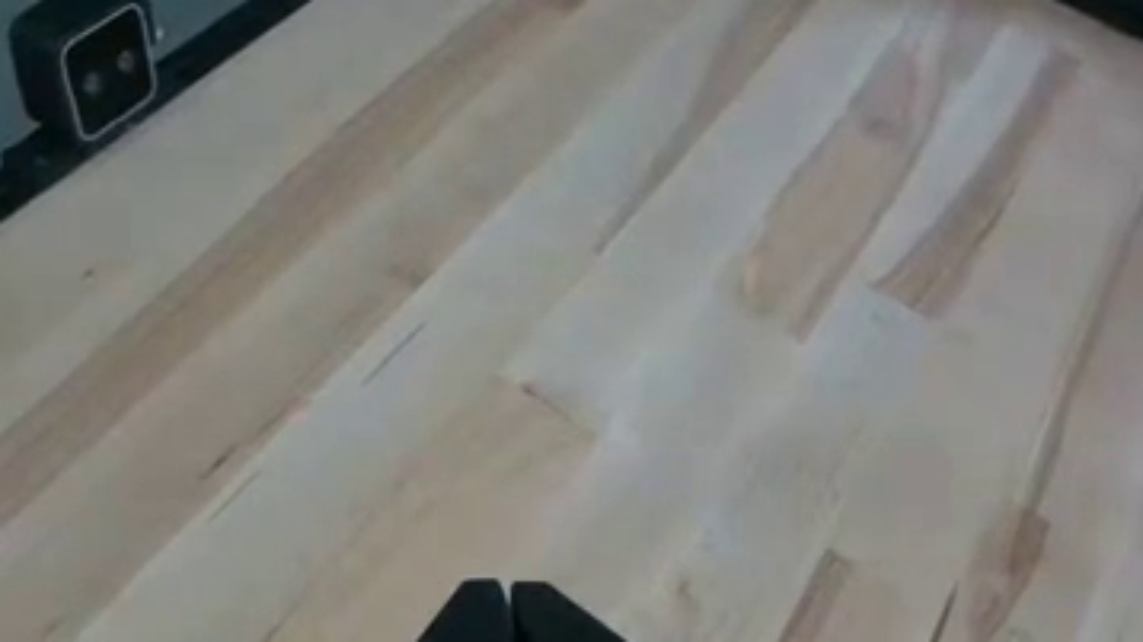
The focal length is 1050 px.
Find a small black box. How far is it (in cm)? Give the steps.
Position in the image: (87, 33)
Edge pixels: (17, 77), (153, 43)
Apparent span = √((153 - 17)² + (77 - 43)²) = 140 px
Physical span ≈ 5.4 cm
Depth = focal length × physical span / apparent span = 1050 × 5.4 / 140 = 40.5 cm
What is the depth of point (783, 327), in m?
0.415
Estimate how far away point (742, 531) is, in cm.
36.0
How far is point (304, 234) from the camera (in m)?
0.408
